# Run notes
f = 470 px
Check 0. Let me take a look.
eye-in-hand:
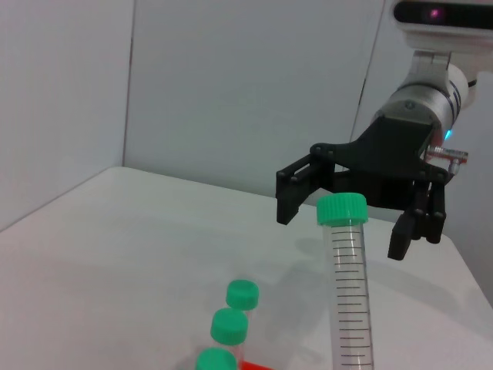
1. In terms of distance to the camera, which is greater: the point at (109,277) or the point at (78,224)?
the point at (78,224)
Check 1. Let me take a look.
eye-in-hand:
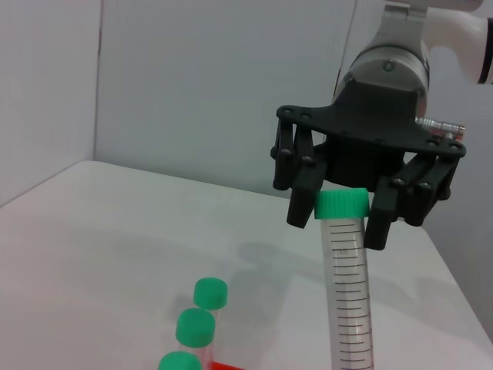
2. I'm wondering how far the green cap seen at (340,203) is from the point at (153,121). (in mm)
614 mm
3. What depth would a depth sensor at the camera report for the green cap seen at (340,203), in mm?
237 mm
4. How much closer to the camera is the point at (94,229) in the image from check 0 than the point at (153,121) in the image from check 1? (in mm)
208 mm
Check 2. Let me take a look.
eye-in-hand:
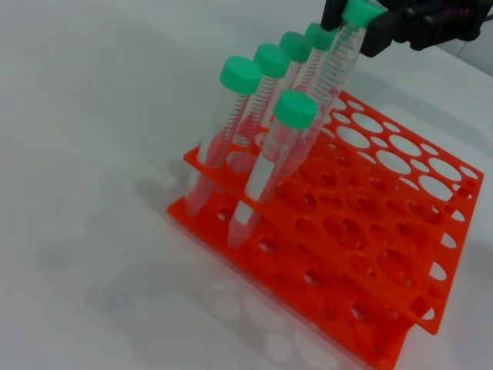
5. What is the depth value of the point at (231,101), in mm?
245 mm
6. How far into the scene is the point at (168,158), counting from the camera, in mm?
350 mm
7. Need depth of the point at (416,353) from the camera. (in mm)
297 mm
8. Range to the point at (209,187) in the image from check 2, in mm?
286 mm
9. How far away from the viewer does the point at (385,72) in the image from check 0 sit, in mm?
747 mm
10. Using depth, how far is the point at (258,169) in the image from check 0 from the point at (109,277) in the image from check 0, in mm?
394 mm
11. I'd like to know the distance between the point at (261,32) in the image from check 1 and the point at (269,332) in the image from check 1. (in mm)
479 mm
